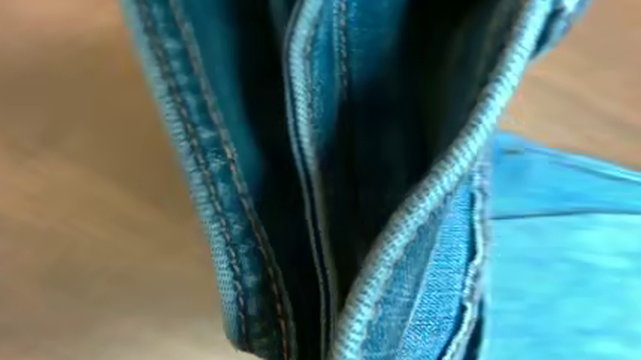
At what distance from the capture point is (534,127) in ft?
1.123

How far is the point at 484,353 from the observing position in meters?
0.332

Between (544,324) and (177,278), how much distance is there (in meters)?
0.257

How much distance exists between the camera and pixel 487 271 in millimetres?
333

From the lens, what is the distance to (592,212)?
34.9 centimetres

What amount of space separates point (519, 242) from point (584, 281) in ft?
0.200

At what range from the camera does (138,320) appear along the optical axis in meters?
0.299

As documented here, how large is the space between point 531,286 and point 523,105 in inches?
5.07

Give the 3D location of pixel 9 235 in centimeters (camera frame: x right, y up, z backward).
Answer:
(-18.7, -3.3, -29.4)

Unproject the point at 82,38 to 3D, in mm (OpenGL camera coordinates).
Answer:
(-144, 86, -302)

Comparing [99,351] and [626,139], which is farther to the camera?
[626,139]

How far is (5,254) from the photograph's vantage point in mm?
293

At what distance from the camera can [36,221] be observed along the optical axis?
29.6 centimetres

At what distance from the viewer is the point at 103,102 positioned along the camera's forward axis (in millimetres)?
303

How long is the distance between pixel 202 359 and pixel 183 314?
3.1 centimetres

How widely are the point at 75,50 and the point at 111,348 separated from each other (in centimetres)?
18.4

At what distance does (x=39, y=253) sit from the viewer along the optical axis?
0.969 feet

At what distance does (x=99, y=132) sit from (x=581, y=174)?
330 mm

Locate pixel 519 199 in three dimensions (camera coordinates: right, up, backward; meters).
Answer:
(0.141, -0.014, -0.340)

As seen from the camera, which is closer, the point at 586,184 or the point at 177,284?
the point at 177,284
